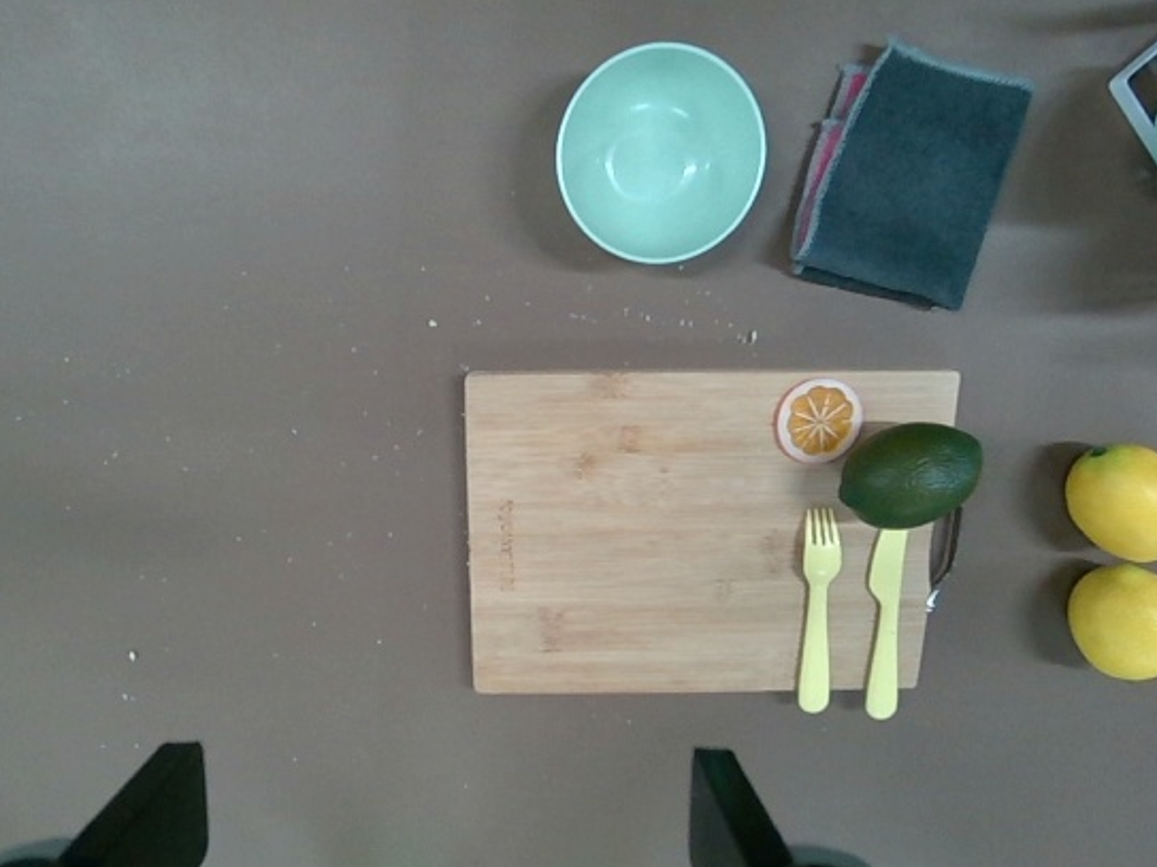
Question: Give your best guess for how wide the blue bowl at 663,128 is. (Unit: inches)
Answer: ~4.7 in

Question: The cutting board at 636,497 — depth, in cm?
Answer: ~56.7 cm

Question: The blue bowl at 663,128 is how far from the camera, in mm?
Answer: ~502 mm

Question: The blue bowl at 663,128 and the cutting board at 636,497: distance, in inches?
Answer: ~9.3 in

